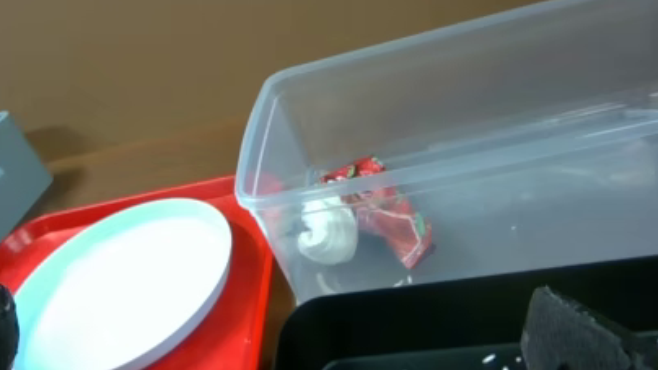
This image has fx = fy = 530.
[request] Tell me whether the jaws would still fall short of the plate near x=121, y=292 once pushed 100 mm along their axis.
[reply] yes
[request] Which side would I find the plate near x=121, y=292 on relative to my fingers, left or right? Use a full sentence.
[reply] The side of the gripper that the plate near x=121, y=292 is on is the left.
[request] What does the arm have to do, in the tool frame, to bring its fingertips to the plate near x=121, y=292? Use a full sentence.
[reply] The TCP reaches the plate near x=121, y=292 after a tool-frame translation of 118 mm to the left, 225 mm down and 246 mm forward.
